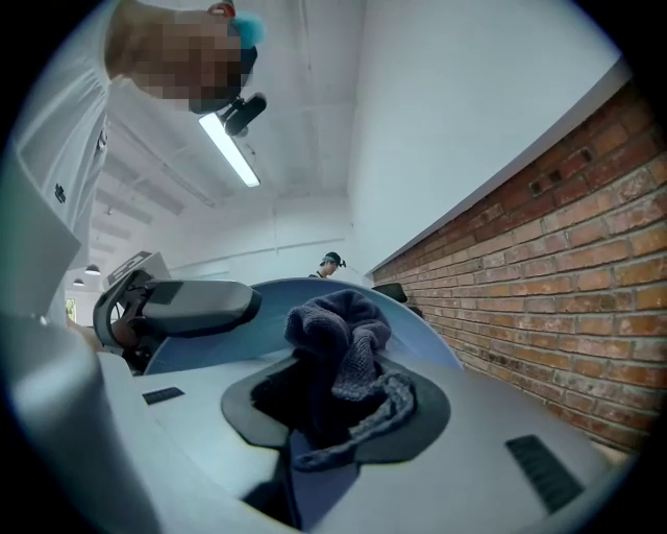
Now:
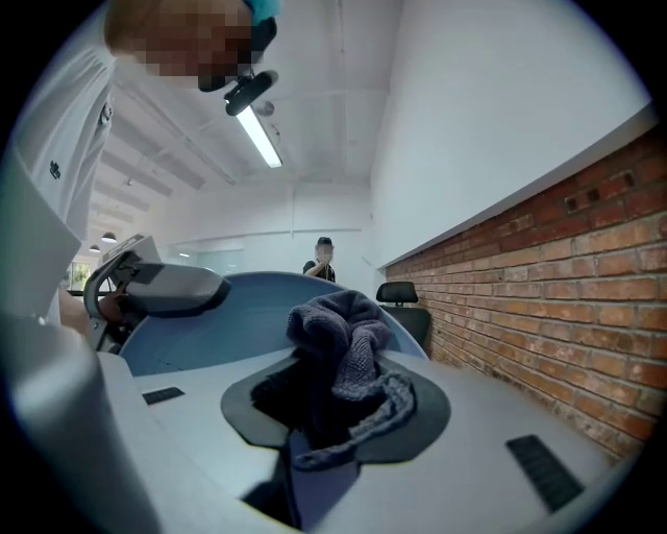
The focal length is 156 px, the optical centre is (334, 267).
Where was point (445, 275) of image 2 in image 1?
[429, 272]
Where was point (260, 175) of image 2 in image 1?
[238, 195]
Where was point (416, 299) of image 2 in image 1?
[405, 299]
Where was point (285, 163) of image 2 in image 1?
[262, 181]
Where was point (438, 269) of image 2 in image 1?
[421, 267]
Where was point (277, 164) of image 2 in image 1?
[255, 183]
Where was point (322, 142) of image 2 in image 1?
[297, 158]
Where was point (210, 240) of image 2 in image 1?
[194, 265]
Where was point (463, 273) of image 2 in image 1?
[445, 268]
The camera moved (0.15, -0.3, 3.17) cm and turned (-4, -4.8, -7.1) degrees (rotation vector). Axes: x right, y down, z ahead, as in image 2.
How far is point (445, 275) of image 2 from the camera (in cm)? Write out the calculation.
Match in image 1: (429, 272)
Lens distortion: too large to triangulate
Estimated depth ≈ 92.0 cm
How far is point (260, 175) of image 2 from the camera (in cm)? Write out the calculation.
Match in image 1: (238, 195)
Lens distortion: too large to triangulate
Estimated depth ≈ 307.8 cm
